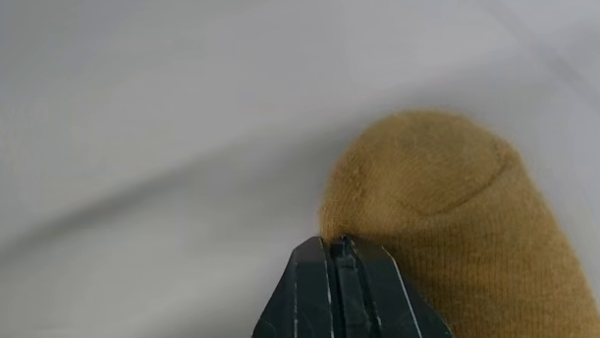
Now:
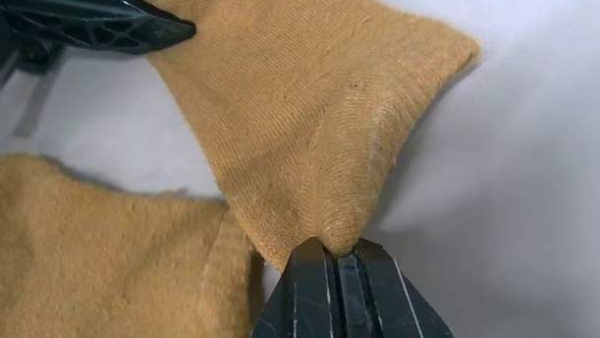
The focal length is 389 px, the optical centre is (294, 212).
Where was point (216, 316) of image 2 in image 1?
out of view
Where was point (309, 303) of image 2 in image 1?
on the gripper
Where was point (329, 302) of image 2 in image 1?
on the gripper
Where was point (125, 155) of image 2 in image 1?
out of view
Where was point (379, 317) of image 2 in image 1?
on the gripper
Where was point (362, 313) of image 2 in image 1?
on the gripper
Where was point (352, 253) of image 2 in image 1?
on the gripper
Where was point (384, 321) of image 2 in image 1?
on the gripper
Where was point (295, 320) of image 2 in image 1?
on the gripper
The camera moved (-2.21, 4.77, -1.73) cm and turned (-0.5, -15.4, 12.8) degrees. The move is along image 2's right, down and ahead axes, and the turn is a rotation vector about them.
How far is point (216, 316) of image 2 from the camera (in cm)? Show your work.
In image 1: out of view, so can't triangulate
Estimated depth ≈ 10.1 cm
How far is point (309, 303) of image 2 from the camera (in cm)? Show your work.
In image 1: it moves with the camera, so can't triangulate
Estimated depth ≈ 6.6 cm
